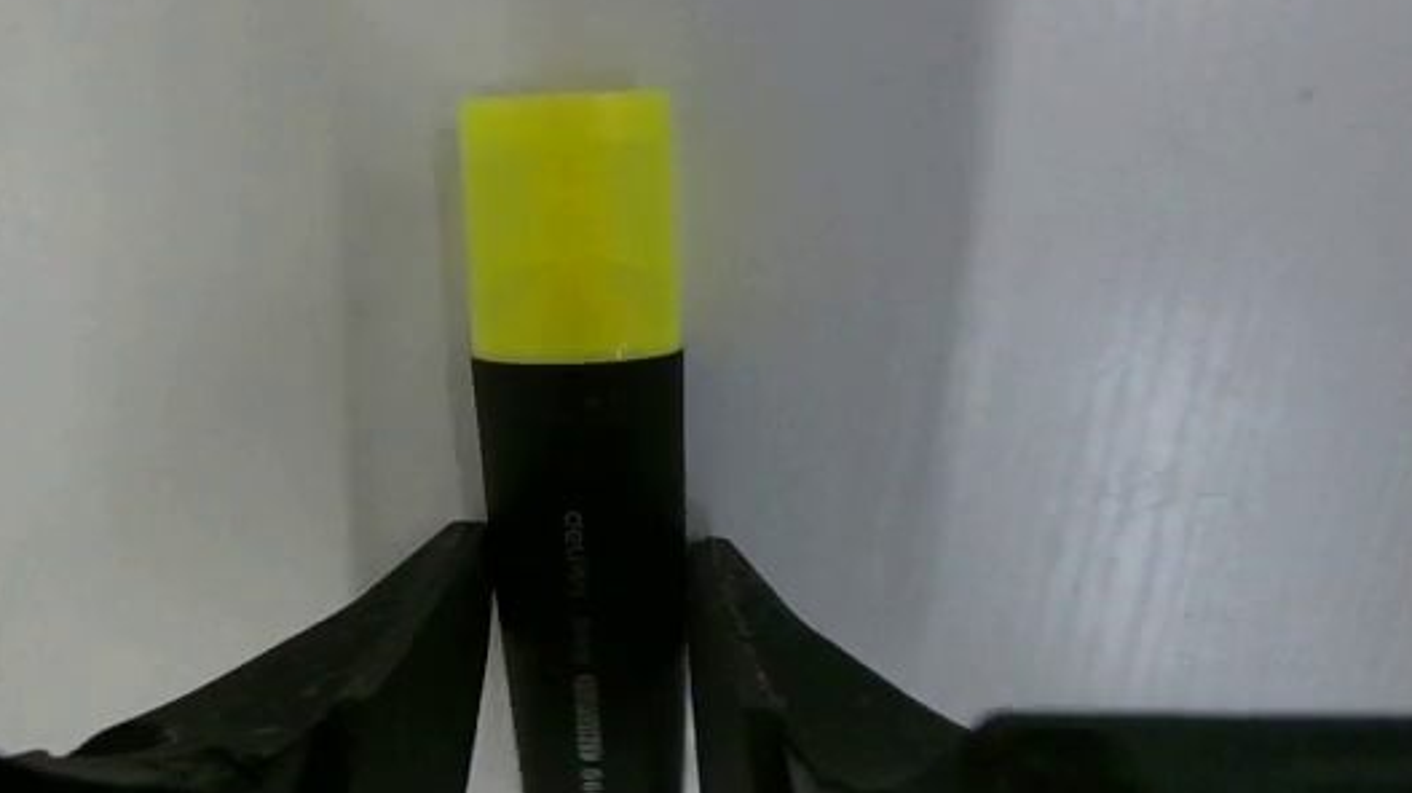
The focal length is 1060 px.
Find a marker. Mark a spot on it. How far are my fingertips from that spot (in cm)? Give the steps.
Where the fingertips would meet: pixel (584, 556), depth ≈ 14.9 cm
Marker: pixel (569, 175), depth ≈ 12.5 cm
Forward = object depth − fingertip depth = 12.5 − 14.9 = -2.4 cm
Right of the fingertips ≈ -0.1 cm
Down from the fingertips ≈ -4.8 cm
Straight-line distance = √(forward² + right² + down²) = √((-2.4)² + (-0.1)² + (-4.8)²) = 5.4 cm
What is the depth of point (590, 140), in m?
0.124
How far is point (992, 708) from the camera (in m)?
0.156
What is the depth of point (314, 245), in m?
0.144
